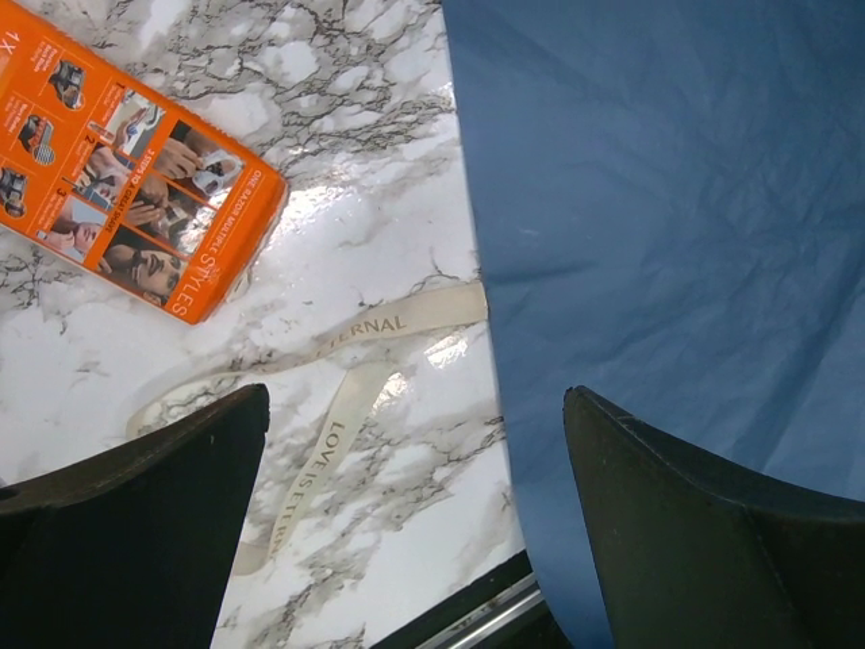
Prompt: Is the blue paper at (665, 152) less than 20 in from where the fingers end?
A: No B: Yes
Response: B

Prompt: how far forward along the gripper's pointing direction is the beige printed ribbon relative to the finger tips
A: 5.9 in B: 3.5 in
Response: A

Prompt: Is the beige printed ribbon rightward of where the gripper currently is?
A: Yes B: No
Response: A

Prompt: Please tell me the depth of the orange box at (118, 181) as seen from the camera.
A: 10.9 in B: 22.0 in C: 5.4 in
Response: A

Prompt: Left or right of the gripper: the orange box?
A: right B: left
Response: B

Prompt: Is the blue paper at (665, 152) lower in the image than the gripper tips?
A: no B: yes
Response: A

